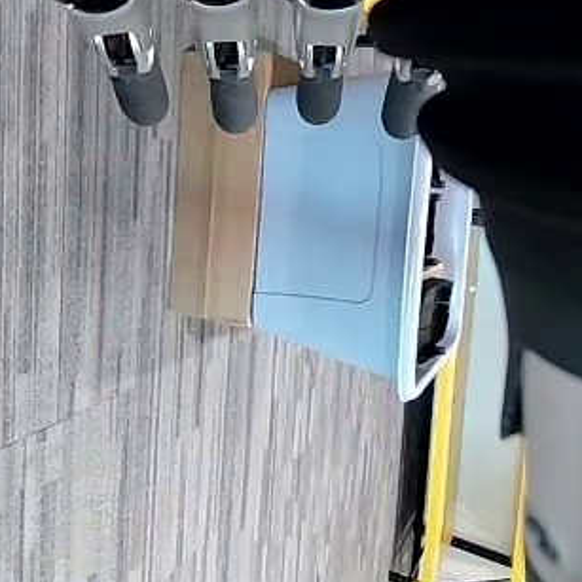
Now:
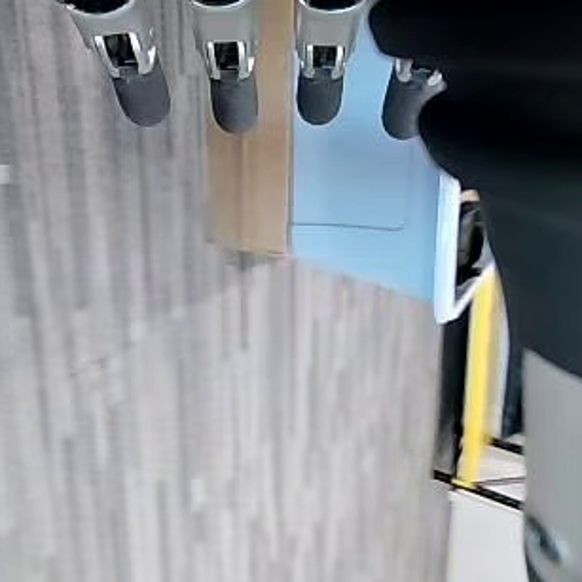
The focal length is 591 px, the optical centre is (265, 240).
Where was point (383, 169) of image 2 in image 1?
[348, 239]
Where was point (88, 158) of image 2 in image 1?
[49, 216]
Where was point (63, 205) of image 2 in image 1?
[18, 262]
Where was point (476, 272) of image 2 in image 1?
[440, 350]
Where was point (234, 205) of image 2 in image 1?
[196, 275]
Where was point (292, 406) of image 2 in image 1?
[244, 494]
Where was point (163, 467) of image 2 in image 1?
[99, 556]
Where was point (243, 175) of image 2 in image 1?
[208, 244]
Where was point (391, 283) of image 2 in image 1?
[351, 362]
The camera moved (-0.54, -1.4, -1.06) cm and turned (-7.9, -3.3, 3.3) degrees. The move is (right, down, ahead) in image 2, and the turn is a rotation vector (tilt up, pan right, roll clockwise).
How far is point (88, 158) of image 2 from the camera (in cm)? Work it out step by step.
In image 1: (49, 216)
Lens distortion: small
Corrected for the turn = (49, 216) rotated by (7.9, 3.3, -3.3) degrees = (81, 146)
Shift in y = 146 - 158 = -12 px
Pixels from centre = 146 - 240 = -94 px
Depth = (focal length · move down - pixels from centre · move ahead) / shift = (591 · (-1.4) - (-94) · (-1.06)) / (-12) = (-827.4 - 99.64) / (-12) = -927.04 / (-12) = 77.3 cm
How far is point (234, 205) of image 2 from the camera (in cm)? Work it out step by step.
In image 1: (196, 275)
Lens distortion: small
Corrected for the turn = (196, 275) rotated by (7.9, 3.3, -3.3) degrees = (230, 196)
Shift in y = 196 - 205 = -9 px, too small to triangulate
Estimated depth ≈ 95.4 cm
